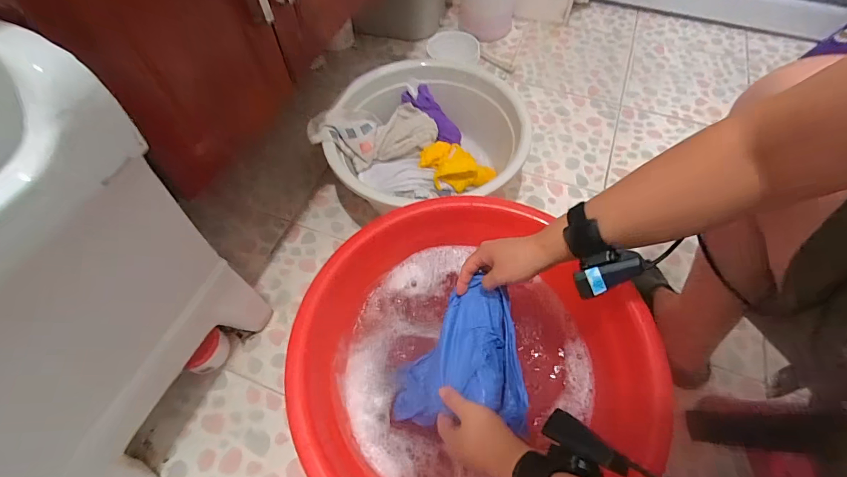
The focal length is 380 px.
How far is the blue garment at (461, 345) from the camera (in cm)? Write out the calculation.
Edges: (504, 287), (393, 418)
Physical size ≈ 23.6 cm
Size in the image = √((504 − 393)² + (418 − 287)²) = 172 px
Distance from the camera = focal length × physical size / size in the image = 380 × 23.6 / 172 = 52.1 cm
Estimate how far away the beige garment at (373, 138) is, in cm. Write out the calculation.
Edges: (309, 138), (438, 132)
Physical size ≈ 26.5 cm
Size in the image = √((438 − 309)² + (138 − 132)²) = 129 px
Distance from the camera = focal length × physical size / size in the image = 380 × 26.5 / 129 = 78.1 cm
